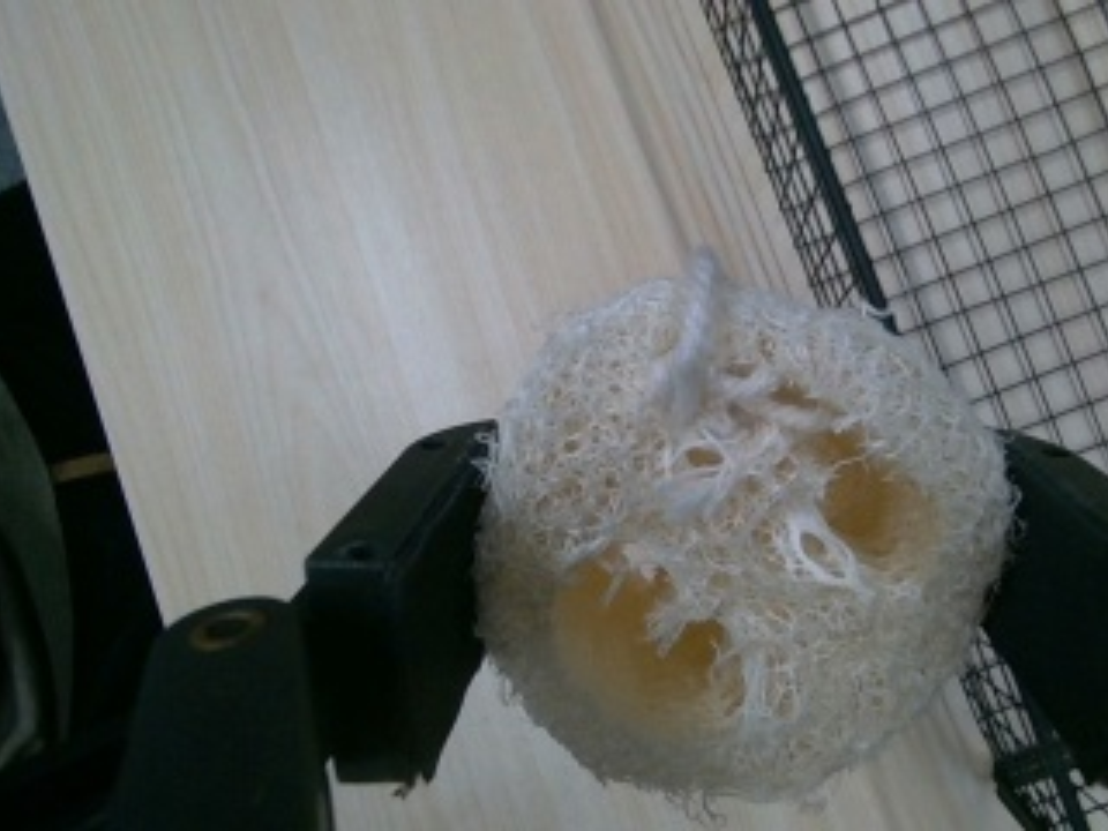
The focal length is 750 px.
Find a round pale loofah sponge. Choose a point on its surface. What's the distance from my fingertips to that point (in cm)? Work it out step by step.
Where the fingertips would meet: pixel (715, 473), depth ≈ 11.2 cm
Round pale loofah sponge: pixel (753, 493), depth ≈ 7.0 cm
Forward = object depth - fingertip depth = 7.0 - 11.2 = -4.2 cm
Right of the fingertips ≈ 0.0 cm
Down from the fingertips ≈ -0.1 cm
Distance = √(forward² + right² + down²) = √((-4.2)² + 0.0² + (-0.1)²) = 4.2 cm
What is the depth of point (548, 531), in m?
0.07
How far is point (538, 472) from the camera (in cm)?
7.2
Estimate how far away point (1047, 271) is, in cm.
23.6
